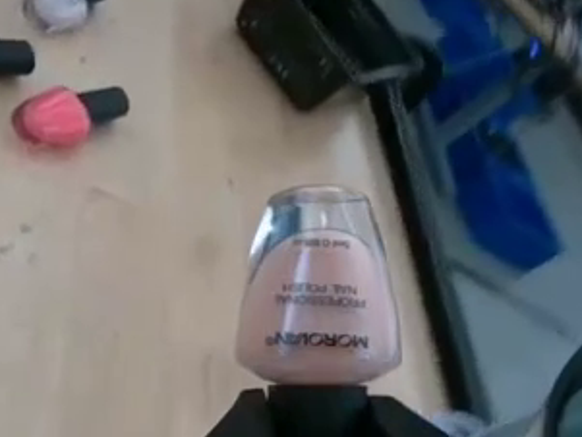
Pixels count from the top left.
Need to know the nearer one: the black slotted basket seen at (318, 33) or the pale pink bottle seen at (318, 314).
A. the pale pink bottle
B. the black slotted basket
A
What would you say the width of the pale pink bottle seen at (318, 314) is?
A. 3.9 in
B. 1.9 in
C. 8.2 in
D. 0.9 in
D
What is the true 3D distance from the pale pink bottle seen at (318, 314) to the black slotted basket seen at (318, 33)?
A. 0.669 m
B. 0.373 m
B
